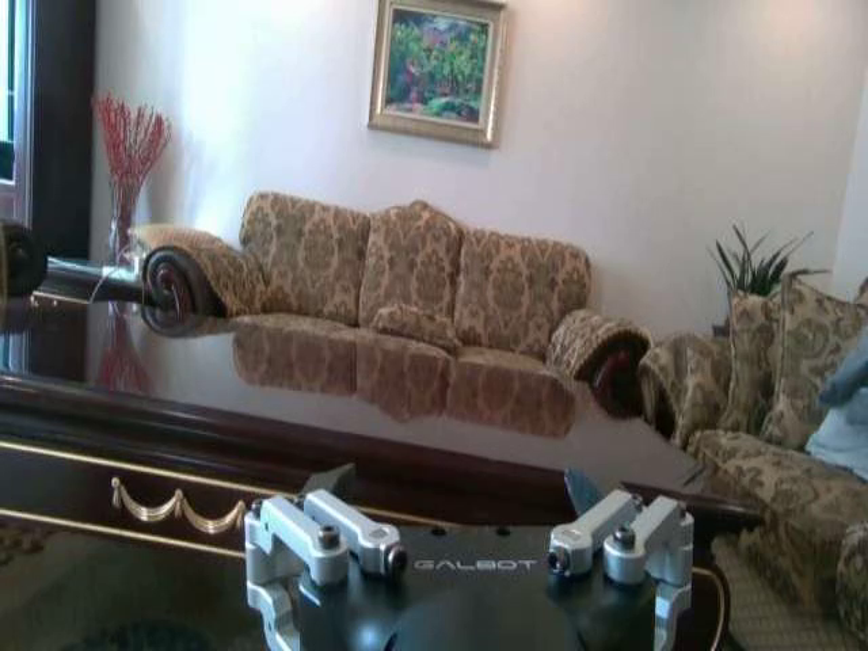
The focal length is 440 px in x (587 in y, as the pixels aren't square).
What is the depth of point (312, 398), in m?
0.91
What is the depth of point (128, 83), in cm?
285.6
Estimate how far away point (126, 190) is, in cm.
269.9
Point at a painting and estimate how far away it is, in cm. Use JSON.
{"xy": [438, 46], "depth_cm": 276.4}
